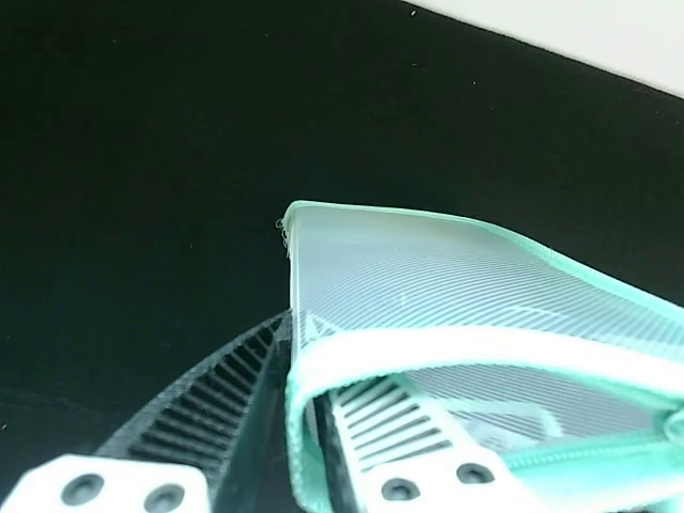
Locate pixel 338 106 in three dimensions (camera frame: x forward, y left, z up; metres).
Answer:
(0.293, 0.002, 0.089)

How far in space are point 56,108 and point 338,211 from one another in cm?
16.9

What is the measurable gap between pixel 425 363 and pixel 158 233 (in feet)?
0.665

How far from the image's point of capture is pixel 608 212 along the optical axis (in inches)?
11.97

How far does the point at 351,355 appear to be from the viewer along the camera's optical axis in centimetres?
10.8

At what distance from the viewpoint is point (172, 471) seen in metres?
0.075

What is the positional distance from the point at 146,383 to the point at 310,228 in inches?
4.77

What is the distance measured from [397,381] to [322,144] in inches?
7.97

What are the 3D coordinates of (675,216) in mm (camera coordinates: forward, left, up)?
(310, -214, 23)

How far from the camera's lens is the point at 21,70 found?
0.274 metres

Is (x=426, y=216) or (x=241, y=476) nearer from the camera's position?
(x=241, y=476)

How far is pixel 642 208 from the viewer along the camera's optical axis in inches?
12.11

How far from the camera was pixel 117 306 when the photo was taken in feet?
0.856

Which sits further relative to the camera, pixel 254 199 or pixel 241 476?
pixel 254 199

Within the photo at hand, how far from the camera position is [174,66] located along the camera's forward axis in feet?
0.934

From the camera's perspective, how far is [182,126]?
0.280m
